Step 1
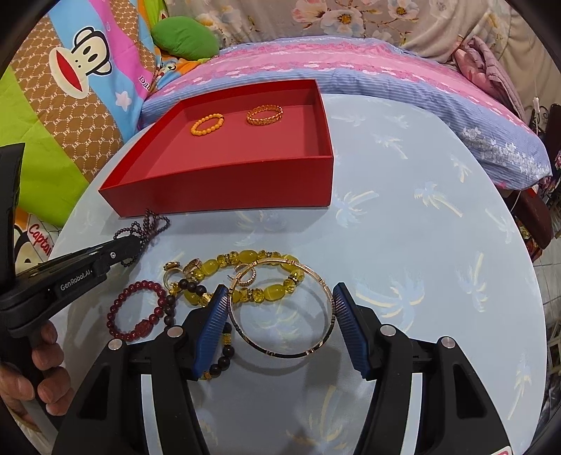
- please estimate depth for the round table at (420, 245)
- 147 millimeters
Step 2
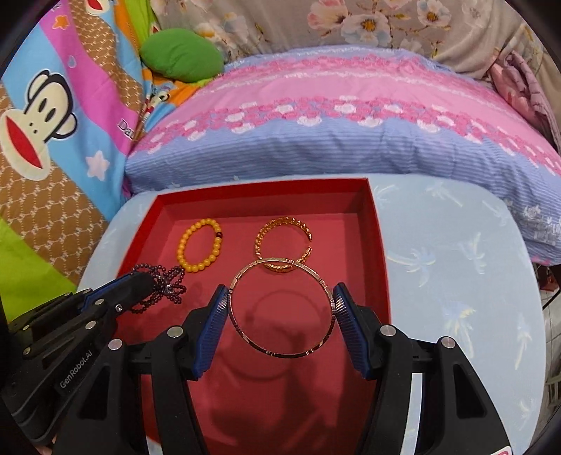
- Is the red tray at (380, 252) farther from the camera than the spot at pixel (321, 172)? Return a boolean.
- false
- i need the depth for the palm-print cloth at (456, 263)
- 160 millimeters
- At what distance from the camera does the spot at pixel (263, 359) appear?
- 152 millimeters
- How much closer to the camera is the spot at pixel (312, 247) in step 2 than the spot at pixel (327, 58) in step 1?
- 249 millimeters
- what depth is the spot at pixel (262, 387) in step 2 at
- 138 millimeters
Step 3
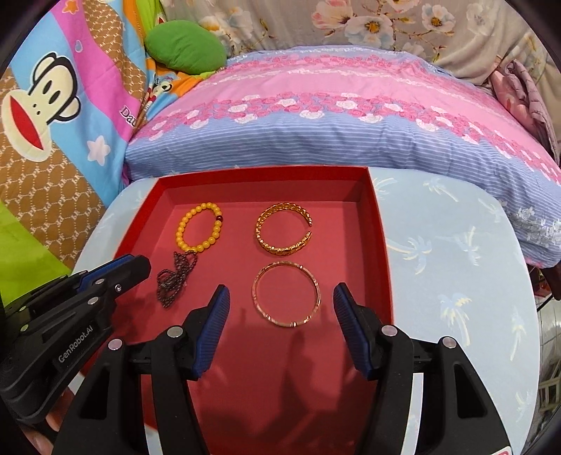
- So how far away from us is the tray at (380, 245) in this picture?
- 144 millimeters
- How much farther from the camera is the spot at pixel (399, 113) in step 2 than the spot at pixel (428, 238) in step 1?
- 128 millimeters
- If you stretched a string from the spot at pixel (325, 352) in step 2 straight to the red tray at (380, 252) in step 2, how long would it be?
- 86 millimeters
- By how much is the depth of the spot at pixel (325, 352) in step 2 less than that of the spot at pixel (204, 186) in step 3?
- 84 millimeters
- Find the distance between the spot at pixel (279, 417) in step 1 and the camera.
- 95 millimeters
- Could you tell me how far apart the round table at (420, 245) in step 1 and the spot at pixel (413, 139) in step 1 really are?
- 171 millimeters
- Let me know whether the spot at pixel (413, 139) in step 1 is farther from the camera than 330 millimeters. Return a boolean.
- false
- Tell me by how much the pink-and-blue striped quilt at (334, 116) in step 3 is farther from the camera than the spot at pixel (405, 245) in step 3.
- 97 millimeters
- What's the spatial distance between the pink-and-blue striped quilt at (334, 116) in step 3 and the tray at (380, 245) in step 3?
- 230 millimeters
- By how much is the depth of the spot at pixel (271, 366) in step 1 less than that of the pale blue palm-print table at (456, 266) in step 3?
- 46 millimeters
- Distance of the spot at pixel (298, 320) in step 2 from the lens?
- 167 millimeters
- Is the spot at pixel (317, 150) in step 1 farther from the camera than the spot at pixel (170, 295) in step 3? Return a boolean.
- true
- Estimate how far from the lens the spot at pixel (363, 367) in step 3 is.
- 65 millimeters
